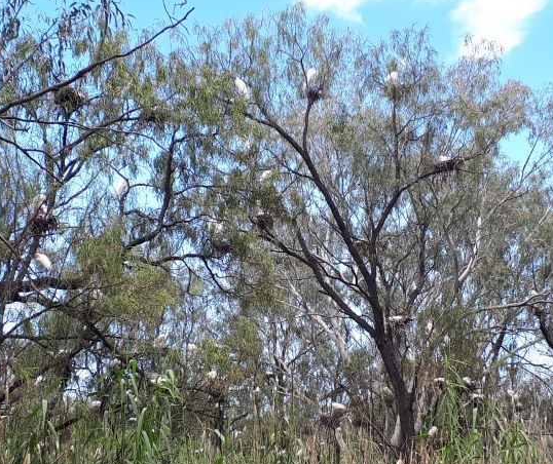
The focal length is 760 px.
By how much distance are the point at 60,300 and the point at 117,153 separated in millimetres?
1970

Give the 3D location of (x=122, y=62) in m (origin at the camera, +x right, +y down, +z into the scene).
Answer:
(-1.72, -1.90, 8.57)

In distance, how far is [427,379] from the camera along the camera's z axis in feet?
29.4

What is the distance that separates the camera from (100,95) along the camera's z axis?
8462mm

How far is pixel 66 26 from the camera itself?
445cm

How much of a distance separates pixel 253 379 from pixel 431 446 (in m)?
4.59

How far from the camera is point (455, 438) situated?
3.63 metres

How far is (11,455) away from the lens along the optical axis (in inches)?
123

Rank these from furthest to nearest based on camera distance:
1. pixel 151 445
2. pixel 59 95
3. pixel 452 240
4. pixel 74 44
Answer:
1. pixel 452 240
2. pixel 59 95
3. pixel 74 44
4. pixel 151 445

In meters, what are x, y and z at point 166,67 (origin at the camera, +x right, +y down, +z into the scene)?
(-1.29, -1.93, 8.95)

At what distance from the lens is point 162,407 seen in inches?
142

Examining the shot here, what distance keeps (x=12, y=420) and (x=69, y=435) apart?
27 cm

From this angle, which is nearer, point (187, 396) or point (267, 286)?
point (187, 396)

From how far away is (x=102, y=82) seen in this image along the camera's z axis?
851 cm

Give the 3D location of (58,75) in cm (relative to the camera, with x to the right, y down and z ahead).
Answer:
(-134, -96, 468)

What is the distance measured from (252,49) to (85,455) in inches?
302

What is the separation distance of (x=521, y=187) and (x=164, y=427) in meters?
12.0

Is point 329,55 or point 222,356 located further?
point 329,55

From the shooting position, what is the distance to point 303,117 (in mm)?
12000

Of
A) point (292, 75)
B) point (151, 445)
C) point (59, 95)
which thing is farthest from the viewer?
point (292, 75)

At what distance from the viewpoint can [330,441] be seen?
5007 millimetres

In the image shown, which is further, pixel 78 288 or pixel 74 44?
pixel 78 288

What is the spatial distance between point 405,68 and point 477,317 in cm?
531
